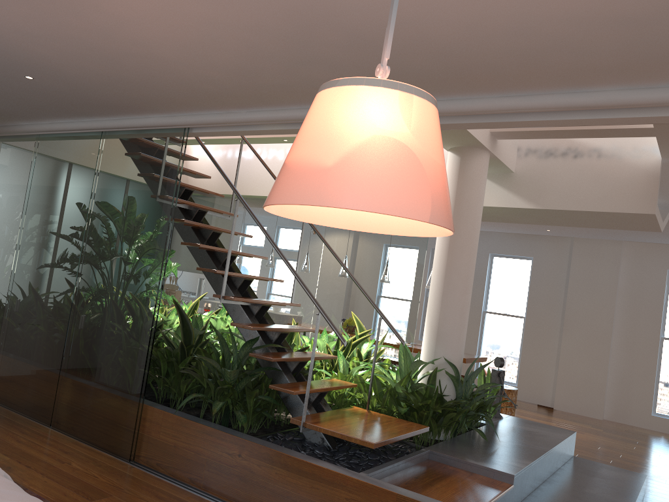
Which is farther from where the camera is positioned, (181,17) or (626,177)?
(626,177)

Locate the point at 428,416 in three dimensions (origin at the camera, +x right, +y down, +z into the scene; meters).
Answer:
(0.64, 1.13, 3.96)

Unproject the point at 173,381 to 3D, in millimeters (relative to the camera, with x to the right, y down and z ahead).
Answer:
(-1126, 911, 4050)

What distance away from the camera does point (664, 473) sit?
19.0 ft

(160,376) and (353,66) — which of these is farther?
(160,376)

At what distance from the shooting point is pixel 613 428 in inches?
315

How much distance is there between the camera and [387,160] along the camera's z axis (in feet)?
3.07

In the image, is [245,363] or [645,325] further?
[645,325]

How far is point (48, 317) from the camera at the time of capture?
4.54 metres

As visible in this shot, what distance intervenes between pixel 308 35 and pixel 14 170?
3933mm

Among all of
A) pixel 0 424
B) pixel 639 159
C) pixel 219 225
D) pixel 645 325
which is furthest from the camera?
pixel 645 325

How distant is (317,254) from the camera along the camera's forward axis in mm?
6267

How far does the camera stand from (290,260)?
6449 mm

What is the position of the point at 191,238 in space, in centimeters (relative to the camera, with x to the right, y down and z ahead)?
(-112, -10, 452)

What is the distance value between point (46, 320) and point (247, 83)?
274 centimetres

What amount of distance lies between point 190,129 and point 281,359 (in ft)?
5.64

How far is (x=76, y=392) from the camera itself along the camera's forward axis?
4229 millimetres

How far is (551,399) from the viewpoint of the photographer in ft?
29.9

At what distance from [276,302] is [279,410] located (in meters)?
0.86

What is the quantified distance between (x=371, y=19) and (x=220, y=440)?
2.59 metres

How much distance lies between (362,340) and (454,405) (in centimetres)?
108

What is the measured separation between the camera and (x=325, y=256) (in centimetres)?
621

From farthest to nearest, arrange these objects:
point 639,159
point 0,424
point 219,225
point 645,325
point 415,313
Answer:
point 645,325
point 219,225
point 415,313
point 639,159
point 0,424
